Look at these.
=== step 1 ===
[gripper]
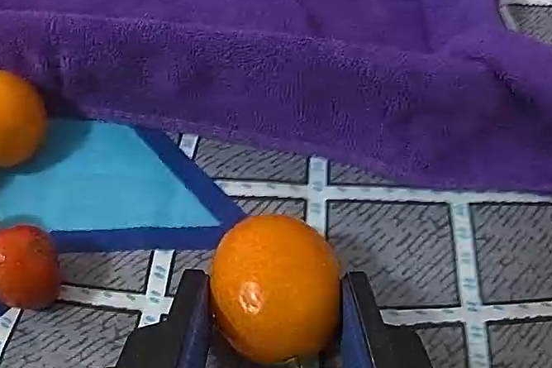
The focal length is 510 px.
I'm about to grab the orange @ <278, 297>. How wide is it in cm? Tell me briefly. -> Width-wise, the orange @ <278, 297> comes in at 2.8 centimeters.
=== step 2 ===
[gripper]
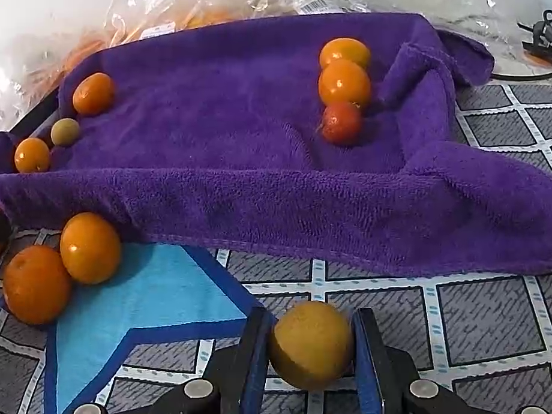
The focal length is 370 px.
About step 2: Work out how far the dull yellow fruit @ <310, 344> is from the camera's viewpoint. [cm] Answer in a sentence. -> From the look of it, the dull yellow fruit @ <310, 344> is 10.2 centimeters from the camera.
